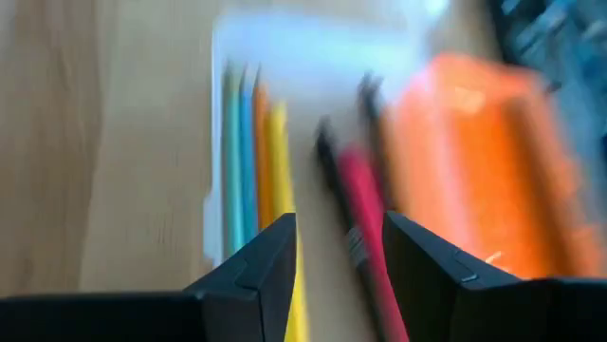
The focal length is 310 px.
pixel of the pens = (x=261, y=162)
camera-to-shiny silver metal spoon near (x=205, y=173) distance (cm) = no shiny silver metal spoon in this image
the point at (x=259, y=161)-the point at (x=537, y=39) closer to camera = point at (x=259, y=161)
